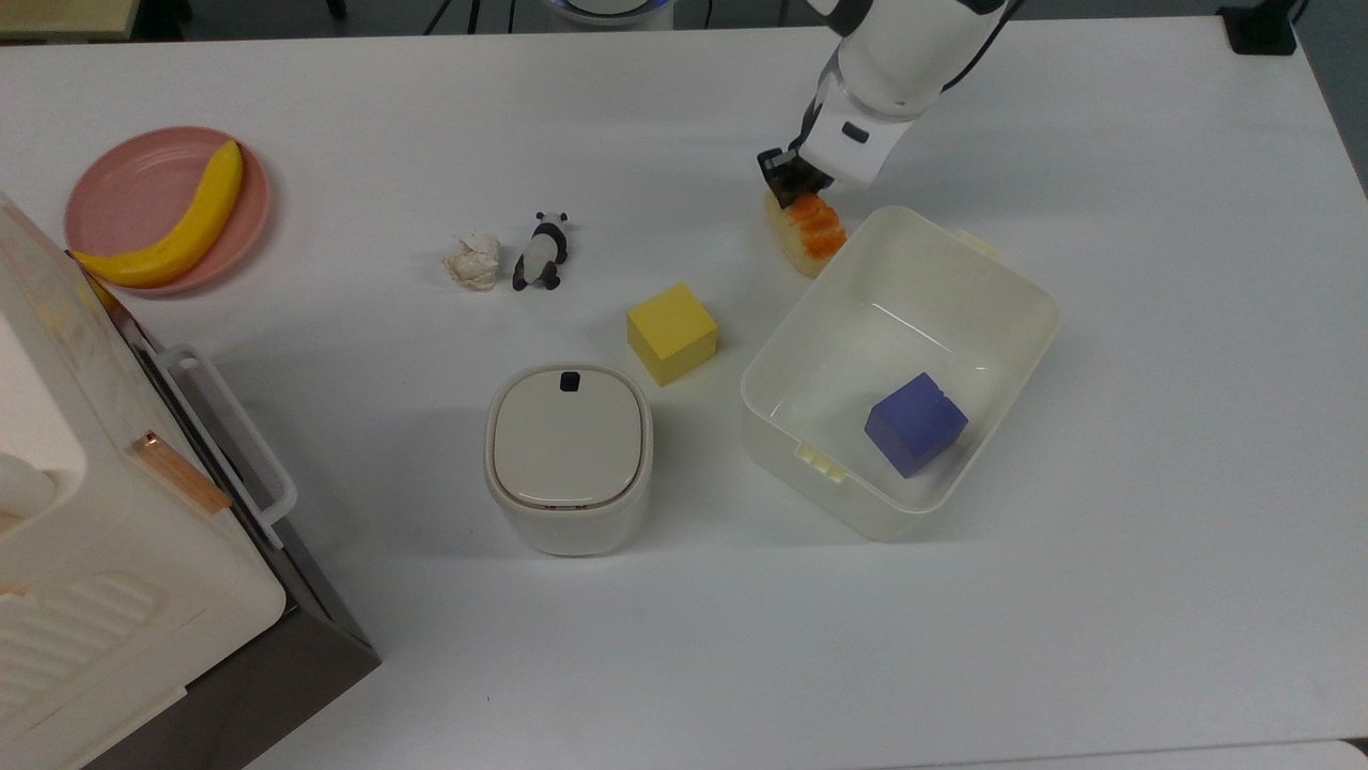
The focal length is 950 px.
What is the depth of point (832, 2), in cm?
69.2
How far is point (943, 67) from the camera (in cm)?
67.7
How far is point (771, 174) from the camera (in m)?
0.862
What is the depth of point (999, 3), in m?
0.639
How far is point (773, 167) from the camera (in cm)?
86.2
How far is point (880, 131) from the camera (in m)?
0.751
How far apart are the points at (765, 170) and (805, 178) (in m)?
0.046
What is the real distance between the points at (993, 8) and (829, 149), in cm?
15.8
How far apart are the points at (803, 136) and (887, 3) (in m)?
0.183
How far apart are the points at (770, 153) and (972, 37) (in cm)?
24.7
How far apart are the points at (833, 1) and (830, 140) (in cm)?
10.3
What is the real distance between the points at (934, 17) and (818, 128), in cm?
13.3
